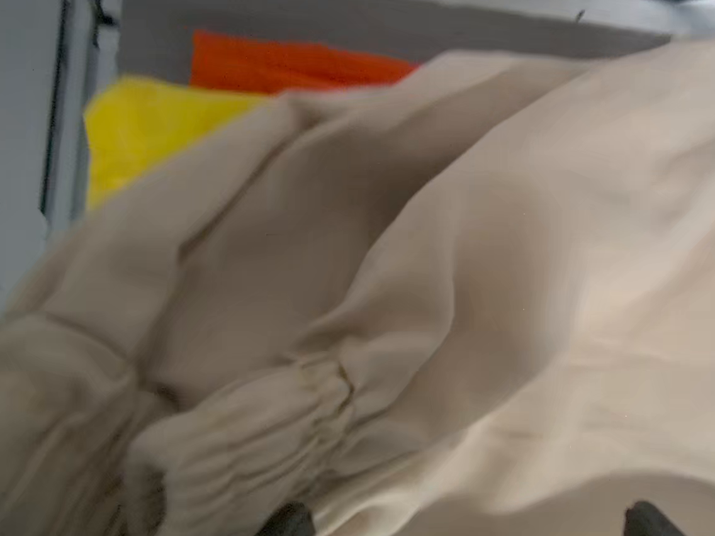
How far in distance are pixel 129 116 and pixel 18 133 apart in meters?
0.164

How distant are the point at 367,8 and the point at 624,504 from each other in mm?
261

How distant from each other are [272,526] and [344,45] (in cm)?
22.0

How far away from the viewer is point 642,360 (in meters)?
0.162

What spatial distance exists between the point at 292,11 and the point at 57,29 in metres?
0.154

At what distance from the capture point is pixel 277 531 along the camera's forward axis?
0.086 m

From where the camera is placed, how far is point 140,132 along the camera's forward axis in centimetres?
17.3

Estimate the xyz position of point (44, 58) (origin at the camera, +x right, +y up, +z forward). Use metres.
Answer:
(-0.175, 0.113, 0.306)

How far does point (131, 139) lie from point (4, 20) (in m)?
0.171

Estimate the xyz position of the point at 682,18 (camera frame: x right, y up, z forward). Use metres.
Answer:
(0.200, 0.146, 0.228)

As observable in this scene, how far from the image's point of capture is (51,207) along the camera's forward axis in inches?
12.05

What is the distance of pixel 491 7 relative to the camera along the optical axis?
0.244 meters

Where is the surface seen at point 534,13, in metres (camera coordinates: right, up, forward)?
(0.106, 0.143, 0.242)

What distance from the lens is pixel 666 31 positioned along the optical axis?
22.6 cm

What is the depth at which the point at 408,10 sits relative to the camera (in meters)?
0.236

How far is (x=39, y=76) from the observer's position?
1.001ft

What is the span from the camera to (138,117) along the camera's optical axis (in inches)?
6.85

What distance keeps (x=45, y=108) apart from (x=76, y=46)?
40 mm
